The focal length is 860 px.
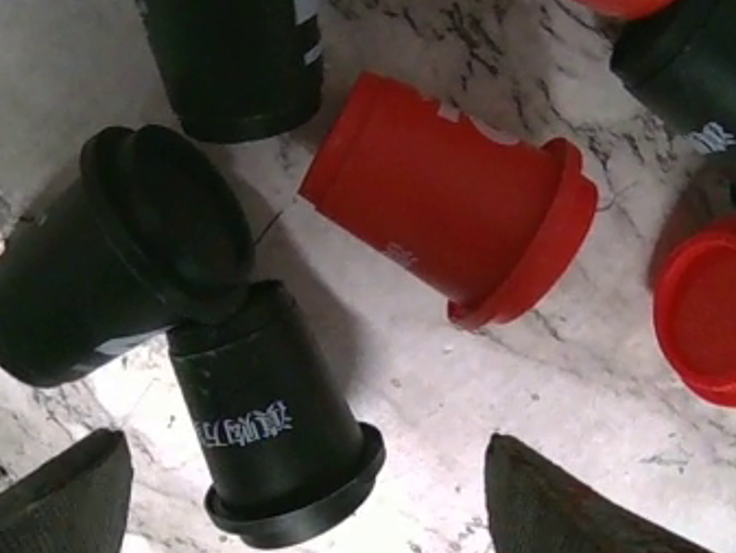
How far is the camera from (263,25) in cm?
12.5

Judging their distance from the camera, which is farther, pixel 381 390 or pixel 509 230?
pixel 381 390

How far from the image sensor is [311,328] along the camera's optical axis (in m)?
0.159

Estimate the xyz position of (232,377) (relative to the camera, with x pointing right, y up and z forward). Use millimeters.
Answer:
(-23, -17, 146)

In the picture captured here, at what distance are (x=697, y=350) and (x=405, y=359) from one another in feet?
0.187

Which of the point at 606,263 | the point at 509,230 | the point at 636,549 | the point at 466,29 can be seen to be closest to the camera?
the point at 636,549

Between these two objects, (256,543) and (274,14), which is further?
(256,543)

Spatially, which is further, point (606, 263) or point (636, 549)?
point (606, 263)

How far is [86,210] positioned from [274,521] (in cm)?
6.2

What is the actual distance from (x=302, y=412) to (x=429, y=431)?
47mm

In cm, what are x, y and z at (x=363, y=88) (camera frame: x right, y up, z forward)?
(-0.1, 2.9, 13.9)

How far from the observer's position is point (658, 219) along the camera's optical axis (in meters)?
0.177

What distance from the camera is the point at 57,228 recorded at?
0.430 feet

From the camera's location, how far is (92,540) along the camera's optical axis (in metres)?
0.119

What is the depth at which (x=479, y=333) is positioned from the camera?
0.180 metres

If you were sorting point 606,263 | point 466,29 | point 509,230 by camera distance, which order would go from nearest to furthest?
point 509,230 → point 466,29 → point 606,263

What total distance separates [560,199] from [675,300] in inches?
2.02

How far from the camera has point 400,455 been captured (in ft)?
0.617

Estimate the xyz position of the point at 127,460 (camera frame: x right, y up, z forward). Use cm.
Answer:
(-4.1, -3.2, 14.3)

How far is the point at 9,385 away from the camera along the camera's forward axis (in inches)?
6.56

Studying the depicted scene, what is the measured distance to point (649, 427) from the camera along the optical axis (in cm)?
19.6

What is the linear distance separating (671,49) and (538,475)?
0.235ft

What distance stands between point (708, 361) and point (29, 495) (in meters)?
0.124
